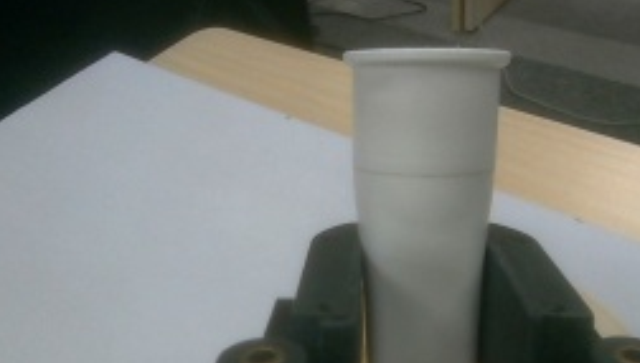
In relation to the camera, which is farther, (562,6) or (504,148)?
(562,6)

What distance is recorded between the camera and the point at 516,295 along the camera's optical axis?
71 millimetres

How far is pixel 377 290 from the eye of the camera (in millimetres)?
82

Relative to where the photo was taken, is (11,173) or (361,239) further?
(11,173)

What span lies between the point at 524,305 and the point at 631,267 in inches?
8.60

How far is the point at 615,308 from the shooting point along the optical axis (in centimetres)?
23.4

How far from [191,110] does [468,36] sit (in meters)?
1.496

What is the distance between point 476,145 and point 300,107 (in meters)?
0.353

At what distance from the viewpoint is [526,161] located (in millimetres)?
343

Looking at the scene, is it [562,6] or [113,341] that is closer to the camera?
[113,341]

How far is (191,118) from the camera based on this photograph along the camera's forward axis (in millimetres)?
399

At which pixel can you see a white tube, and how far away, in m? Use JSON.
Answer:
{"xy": [425, 242], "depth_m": 0.074}

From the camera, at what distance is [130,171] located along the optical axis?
366 mm

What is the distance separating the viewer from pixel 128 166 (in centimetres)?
37.0

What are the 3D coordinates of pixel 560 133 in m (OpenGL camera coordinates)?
(0.160, 0.032, -0.358)

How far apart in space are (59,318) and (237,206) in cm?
10.8

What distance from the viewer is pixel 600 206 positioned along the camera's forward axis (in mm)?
304

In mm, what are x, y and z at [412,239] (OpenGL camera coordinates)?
(13, -8, -75)
